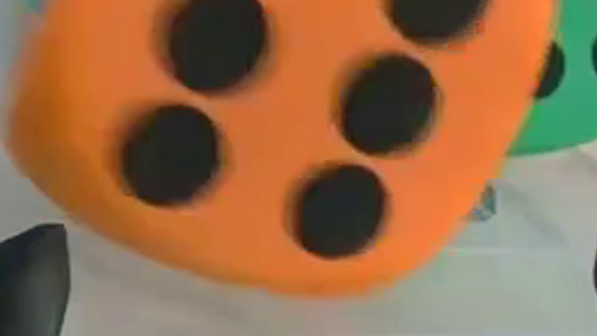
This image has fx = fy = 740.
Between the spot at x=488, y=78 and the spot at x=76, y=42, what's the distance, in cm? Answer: 6.4 centimeters.
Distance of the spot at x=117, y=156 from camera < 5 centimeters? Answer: No.
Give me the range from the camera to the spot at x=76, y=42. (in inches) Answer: 4.1 inches.
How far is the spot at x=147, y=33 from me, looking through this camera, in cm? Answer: 10.6 centimeters.
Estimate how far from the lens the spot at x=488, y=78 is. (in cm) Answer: 12.0 centimeters.
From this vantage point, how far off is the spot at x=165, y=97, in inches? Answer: 4.3 inches.
